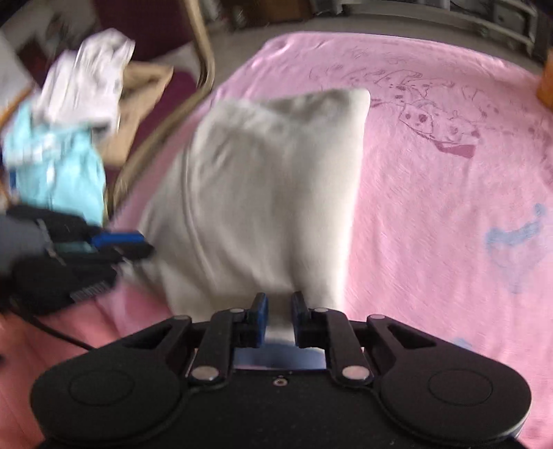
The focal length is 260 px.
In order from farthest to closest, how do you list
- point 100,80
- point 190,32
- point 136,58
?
1. point 136,58
2. point 190,32
3. point 100,80

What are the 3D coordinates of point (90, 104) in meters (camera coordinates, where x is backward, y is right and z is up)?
(-0.223, -0.241, 0.170)

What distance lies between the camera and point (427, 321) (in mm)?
150

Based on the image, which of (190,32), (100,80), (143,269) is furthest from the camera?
(190,32)

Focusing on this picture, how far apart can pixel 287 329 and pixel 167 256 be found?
0.393ft

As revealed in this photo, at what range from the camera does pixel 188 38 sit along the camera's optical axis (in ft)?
1.168

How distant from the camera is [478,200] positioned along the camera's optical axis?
0.177 m

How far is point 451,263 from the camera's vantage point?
0.531 feet

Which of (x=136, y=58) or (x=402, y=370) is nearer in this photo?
(x=402, y=370)

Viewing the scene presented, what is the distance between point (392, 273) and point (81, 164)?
391 mm

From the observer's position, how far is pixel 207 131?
0.824 ft

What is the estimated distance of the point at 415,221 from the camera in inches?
7.29

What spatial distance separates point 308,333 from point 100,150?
1.166 feet

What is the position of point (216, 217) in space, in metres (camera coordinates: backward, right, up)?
(-0.198, -0.052, 0.017)

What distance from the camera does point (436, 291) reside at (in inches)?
6.17

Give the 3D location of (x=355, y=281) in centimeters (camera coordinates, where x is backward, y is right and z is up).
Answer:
(-17.7, 5.3, -3.0)

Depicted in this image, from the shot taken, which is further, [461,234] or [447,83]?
[447,83]

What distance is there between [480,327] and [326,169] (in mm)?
165

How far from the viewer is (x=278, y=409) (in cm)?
4.5

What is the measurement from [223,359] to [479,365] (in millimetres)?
71

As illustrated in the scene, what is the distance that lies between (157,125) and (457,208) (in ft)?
1.309

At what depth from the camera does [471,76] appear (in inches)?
10.42
